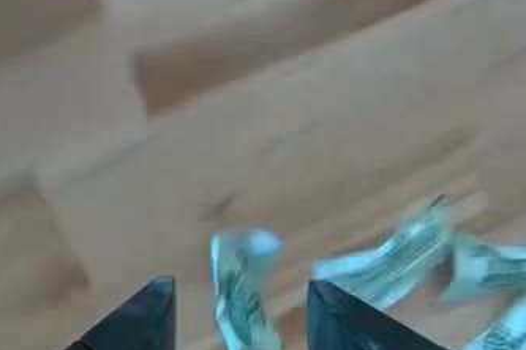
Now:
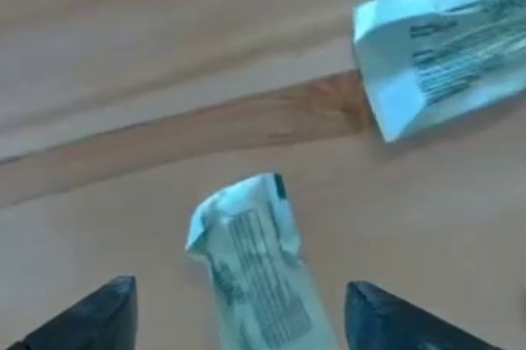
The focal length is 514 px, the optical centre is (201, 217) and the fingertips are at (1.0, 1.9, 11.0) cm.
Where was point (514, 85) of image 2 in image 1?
[407, 289]
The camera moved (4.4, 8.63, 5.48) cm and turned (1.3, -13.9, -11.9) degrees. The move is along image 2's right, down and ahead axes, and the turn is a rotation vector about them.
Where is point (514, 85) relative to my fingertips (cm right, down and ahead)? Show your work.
In image 1: (407, 289)
Lens distortion: small
Without the rotation = (407, 289) rotated by (-1.3, 13.9, 11.9) degrees = (546, 373)
Disparity in y = 373 - 85 = 288 px
Pixels from centre = 373 - 217 = 156 px
Depth = (focal length × move down - pixels from centre × move ahead) / disparity = (514 × 8.63 - 156 × 5.48) / 288 = (4435.82 - 854.88) / 288 = 3580.94 / 288 = 12.4 cm
Right of the camera = (x - centre x) × depth / focal length = (514 - 201) × 12.4 / 514 = 7.6 cm
Down from the camera = (y - centre y) × depth / focal length = (85 - 217) × 12.4 / 514 = -3.2 cm
Offset = (right, down, depth) - fingertips = (7.6, -3.2, 12.4) - (1.0, 1.9, 11.0) = (6.6, -5.1, 1.4) cm
Between the fingers? no
